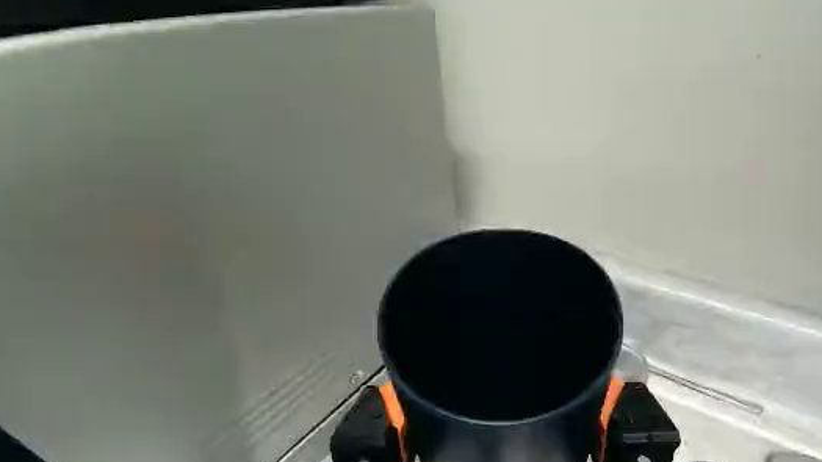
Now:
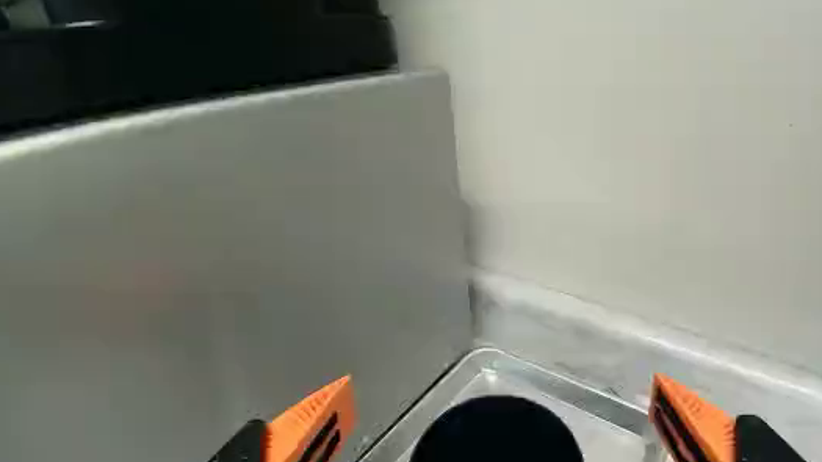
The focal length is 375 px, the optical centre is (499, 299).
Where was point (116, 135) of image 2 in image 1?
[120, 39]
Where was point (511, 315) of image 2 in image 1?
hidden
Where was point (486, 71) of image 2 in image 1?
[472, 13]
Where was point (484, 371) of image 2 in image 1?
hidden
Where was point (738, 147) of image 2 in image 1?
[714, 81]
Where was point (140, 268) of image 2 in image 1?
[143, 172]
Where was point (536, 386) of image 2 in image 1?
hidden
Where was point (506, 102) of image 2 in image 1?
[493, 45]
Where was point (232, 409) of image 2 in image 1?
[233, 324]
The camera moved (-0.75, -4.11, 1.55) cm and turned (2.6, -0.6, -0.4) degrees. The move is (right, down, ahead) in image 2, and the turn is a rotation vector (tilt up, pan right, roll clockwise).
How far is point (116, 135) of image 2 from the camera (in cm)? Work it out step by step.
Match in image 1: (120, 39)
Lens distortion: too large to triangulate
Estimated depth ≈ 14.8 cm
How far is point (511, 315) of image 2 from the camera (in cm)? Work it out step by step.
Match in image 1: hidden, so can't triangulate
Estimated depth ≈ 45.4 cm
